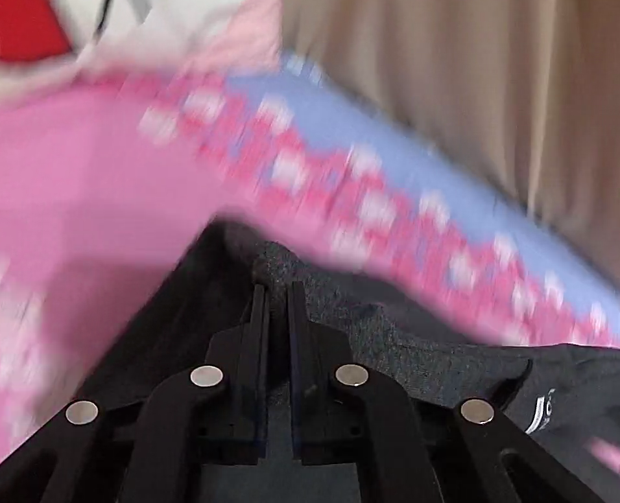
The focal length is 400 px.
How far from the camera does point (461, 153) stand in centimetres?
45.7

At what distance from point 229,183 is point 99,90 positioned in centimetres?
15.8

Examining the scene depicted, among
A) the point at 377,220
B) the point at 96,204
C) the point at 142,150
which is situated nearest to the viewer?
the point at 96,204

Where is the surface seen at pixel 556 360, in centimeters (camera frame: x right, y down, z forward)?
(18.8, 8.9, 25.9)

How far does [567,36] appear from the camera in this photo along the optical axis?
27.4cm

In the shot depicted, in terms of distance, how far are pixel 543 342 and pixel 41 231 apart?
46.9 cm

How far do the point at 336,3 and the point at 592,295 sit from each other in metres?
0.505

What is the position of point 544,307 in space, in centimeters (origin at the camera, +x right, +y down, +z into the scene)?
(26.8, 7.2, 40.4)

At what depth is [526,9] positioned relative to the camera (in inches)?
10.85

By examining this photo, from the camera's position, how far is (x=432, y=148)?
0.474 metres

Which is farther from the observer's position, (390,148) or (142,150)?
(390,148)

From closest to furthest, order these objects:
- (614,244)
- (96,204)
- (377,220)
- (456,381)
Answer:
(456,381), (96,204), (377,220), (614,244)

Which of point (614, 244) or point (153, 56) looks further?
point (614, 244)

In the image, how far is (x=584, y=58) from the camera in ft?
0.912

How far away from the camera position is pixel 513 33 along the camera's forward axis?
301 millimetres

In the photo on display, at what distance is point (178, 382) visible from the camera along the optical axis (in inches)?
2.99

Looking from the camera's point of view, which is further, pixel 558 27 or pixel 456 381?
pixel 558 27

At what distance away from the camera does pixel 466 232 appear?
41.4 centimetres

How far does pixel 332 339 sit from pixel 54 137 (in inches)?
11.54

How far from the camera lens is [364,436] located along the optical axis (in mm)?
69

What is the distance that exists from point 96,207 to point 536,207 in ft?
1.621

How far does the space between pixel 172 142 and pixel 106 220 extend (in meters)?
0.097

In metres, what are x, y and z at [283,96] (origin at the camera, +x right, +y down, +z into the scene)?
(-0.027, -0.167, 0.413)
